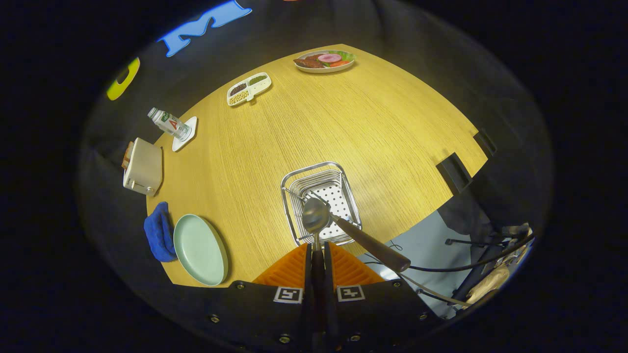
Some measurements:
Operator: The light wood-grain table at pixel (x=373, y=127) or point (x=367, y=90), which one's closer? Use a full sentence.
Robot: From the camera's viewpoint, the closer of point (x=367, y=90) and the light wood-grain table at pixel (x=373, y=127) is the light wood-grain table at pixel (x=373, y=127).
Operator: how about the white coaster at pixel (x=193, y=124), is it farther than 0.23 m from the camera
Return a boolean.
Robot: True
Operator: Checking: how far is the white coaster at pixel (x=193, y=124) from point (x=248, y=277), in meters? Use a full sentence.
Robot: Measured in 3D, the distance from the white coaster at pixel (x=193, y=124) to point (x=248, y=277) is 0.609 m.
